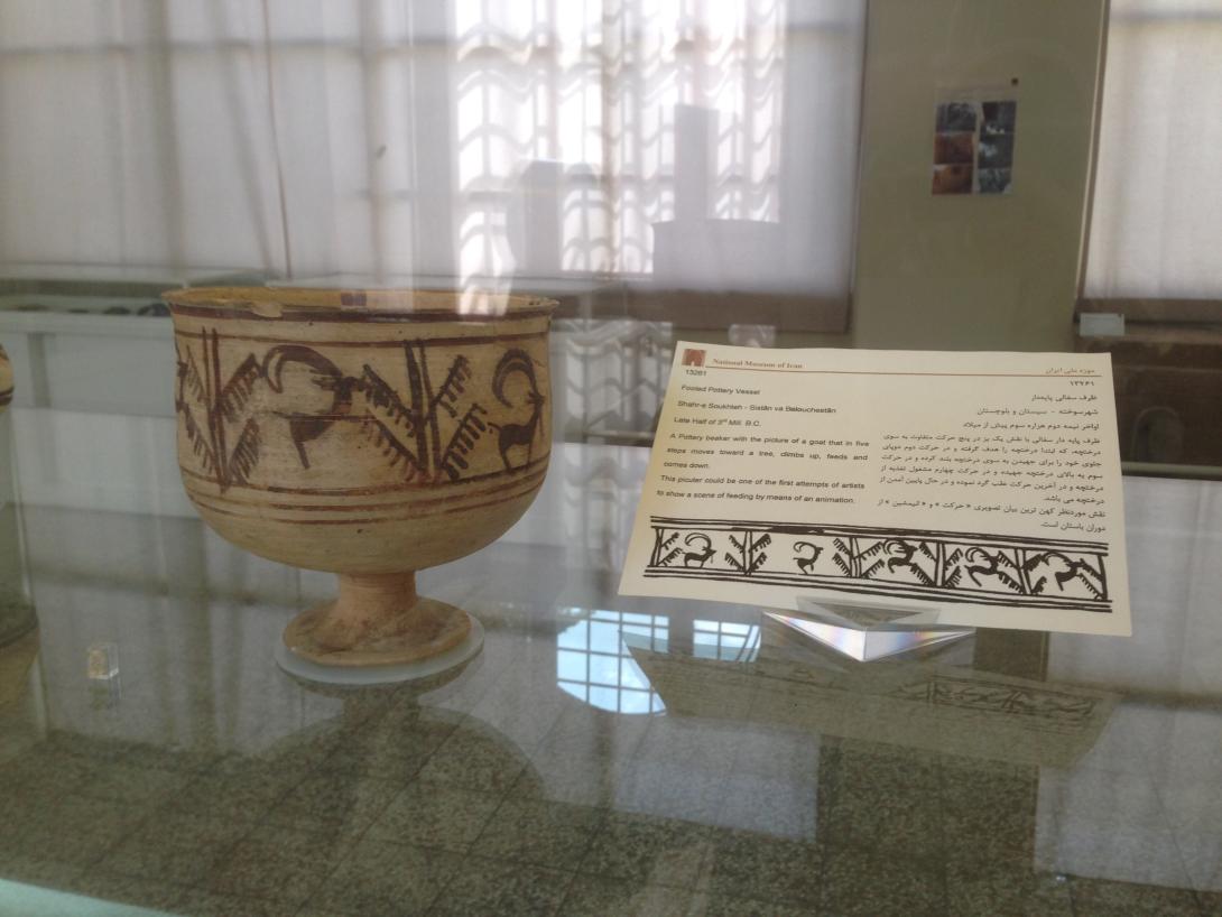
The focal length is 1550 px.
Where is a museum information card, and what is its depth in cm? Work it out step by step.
Pixel: (887, 487)
Opposite edges: (649, 472), (1122, 498)
Size in the image = √((1122 − 649)² + (498 − 472)²) = 474 px
True size ≈ 19.9 cm
Distance = focal length × true size ÷ size in the image = 1550 × 19.9 ÷ 474 = 65.1 cm
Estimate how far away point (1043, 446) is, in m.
0.649
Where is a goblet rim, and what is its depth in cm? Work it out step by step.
Pixel: (355, 305)
Opposite edges: (161, 297), (557, 305)
Size in the image = √((557 − 161)² + (305 − 297)²) = 396 px
True size ≈ 16.0 cm
Distance = focal length × true size ÷ size in the image = 1550 × 16.0 ÷ 396 = 62.6 cm
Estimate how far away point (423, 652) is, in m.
0.640
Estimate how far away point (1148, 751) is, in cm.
57.2
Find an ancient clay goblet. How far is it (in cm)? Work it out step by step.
Pixel: (363, 445)
Opposite edges: (176, 292), (477, 548)
Size in the image = √((477 − 176)² + (548 − 292)²) = 395 px
True size ≈ 15.0 cm
Distance = focal length × true size ÷ size in the image = 1550 × 15.0 ÷ 395 = 58.9 cm
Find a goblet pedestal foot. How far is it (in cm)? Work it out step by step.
Pixel: (379, 632)
Opposite edges: (284, 639), (479, 628)
Size in the image = √((479 − 284)² + (639 − 628)²) = 195 px
True size ≈ 8.1 cm
Distance = focal length × true size ÷ size in the image = 1550 × 8.1 ÷ 195 = 64.4 cm
